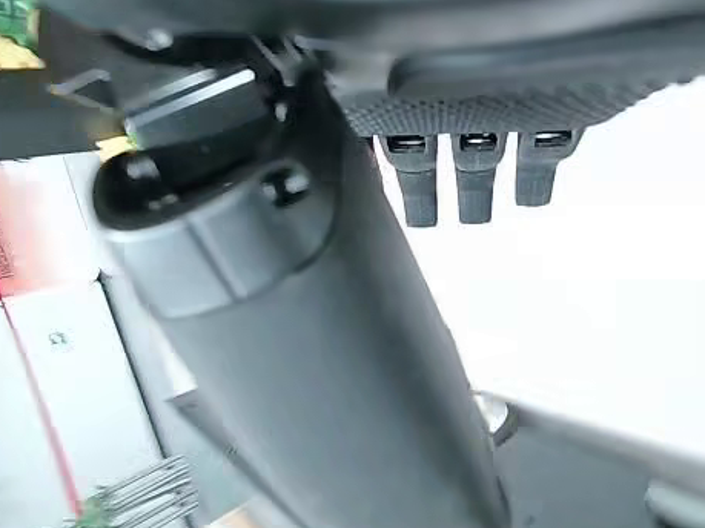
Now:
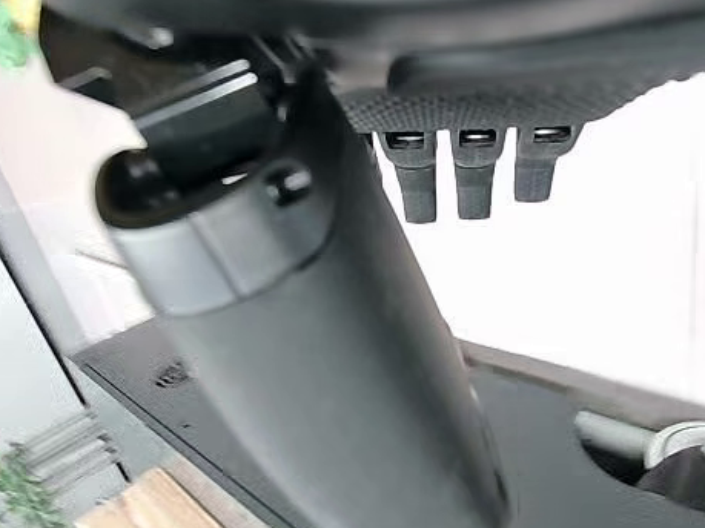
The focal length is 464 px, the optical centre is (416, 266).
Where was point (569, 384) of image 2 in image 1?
[640, 457]
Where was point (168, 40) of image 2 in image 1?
on the gripper
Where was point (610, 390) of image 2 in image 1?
[684, 462]
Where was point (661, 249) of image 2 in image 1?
out of view
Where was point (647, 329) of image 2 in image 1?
out of view
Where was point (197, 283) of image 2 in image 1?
on the gripper
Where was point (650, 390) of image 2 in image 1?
out of view
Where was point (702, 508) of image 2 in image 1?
out of view
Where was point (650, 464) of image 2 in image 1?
out of view
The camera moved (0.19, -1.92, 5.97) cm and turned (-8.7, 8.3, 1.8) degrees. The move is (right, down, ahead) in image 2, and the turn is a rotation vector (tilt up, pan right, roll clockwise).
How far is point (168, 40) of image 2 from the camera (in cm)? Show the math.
In image 1: it moves with the camera, so can't triangulate
Estimated depth: about 5.0 cm
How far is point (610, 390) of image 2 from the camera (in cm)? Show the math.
In image 1: (684, 462)
Lens distortion: small
Without the rotation = (684, 462) rotated by (8.7, -8.3, -1.8) degrees = (595, 367)
Shift in y = 367 - 390 = -23 px
Pixels from centre = 367 - 266 = 101 px
Depth = (focal length * move down - pixels from centre * move ahead) / shift = (464 * (-1.92) - 101 * 5.97) / (-23) = (-890.88 - 602.97) / (-23) = -1493.85 / (-23) = 65.0 cm
